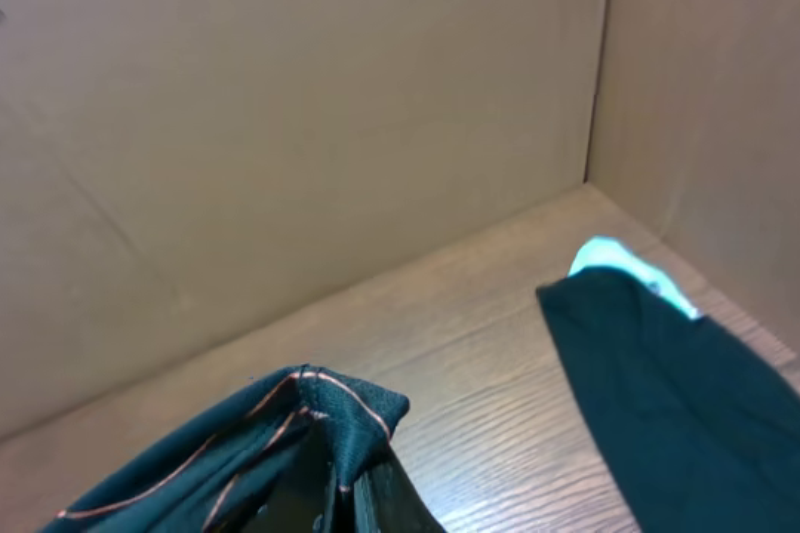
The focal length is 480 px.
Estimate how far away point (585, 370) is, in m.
0.597
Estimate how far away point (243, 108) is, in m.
0.523
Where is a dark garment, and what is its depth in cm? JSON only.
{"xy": [705, 430], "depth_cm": 51.3}
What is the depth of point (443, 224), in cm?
76.1
